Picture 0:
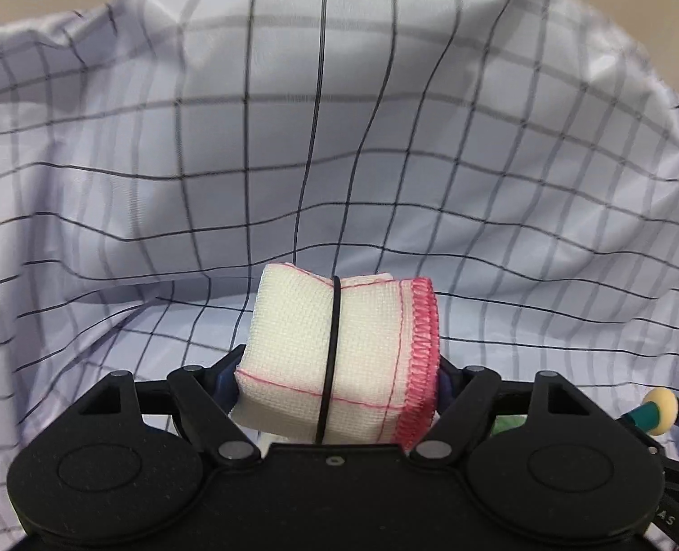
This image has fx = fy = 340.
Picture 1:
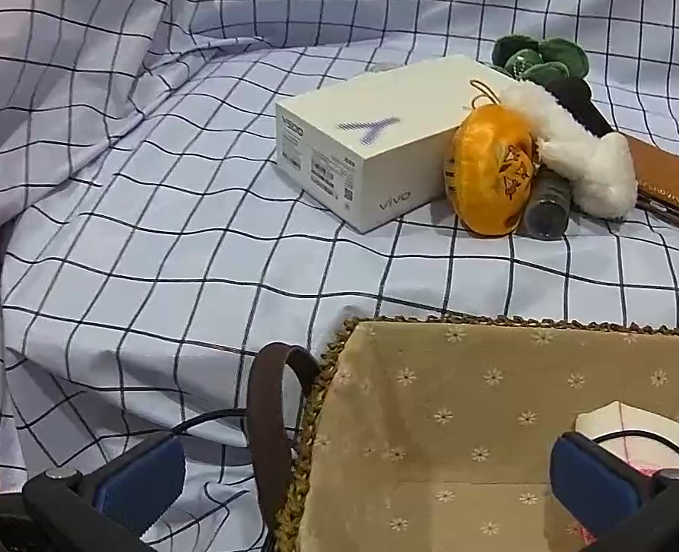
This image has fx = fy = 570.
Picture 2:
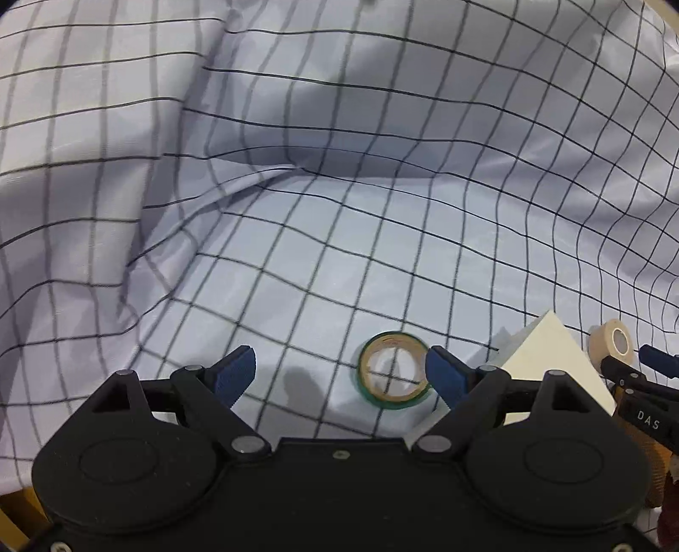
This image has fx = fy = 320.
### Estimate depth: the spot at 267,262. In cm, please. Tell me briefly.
It's roughly 21.3 centimetres from the lens.

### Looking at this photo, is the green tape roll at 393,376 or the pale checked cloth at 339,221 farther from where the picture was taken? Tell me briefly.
Farther: the pale checked cloth

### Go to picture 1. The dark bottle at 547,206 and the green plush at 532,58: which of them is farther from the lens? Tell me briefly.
The green plush is more distant.

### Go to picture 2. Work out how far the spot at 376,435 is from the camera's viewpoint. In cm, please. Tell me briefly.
Its depth is about 17.5 centimetres.

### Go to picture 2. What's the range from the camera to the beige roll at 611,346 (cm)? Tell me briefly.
The beige roll at 611,346 sits about 19.4 centimetres away.

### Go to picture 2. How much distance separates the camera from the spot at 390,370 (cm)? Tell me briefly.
It's about 19.1 centimetres away.

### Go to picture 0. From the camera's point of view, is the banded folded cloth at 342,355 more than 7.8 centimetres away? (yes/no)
yes

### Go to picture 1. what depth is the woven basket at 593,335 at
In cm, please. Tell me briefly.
27.6 centimetres or so.

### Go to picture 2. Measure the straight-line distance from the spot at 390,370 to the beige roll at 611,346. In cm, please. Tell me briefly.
It's about 20.1 centimetres.

